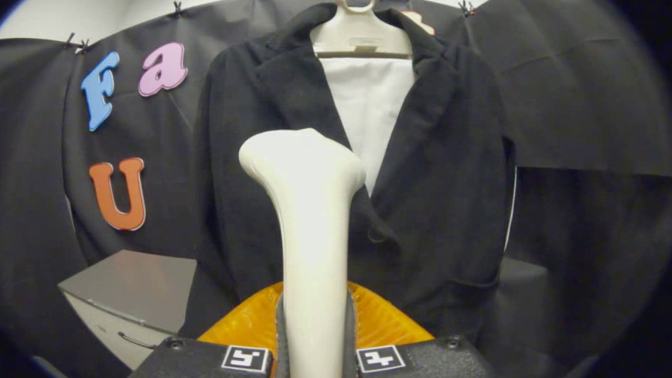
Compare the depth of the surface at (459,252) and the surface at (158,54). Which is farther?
The surface at (158,54).
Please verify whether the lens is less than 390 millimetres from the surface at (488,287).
Yes.
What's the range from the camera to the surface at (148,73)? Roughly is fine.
About 577 millimetres.
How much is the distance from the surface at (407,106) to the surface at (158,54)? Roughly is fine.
About 882 millimetres.
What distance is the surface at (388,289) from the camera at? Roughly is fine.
About 242 millimetres.
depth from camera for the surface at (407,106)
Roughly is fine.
About 242 millimetres.
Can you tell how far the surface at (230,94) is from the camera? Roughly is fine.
About 246 millimetres.
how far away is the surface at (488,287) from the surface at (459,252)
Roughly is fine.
About 83 millimetres.
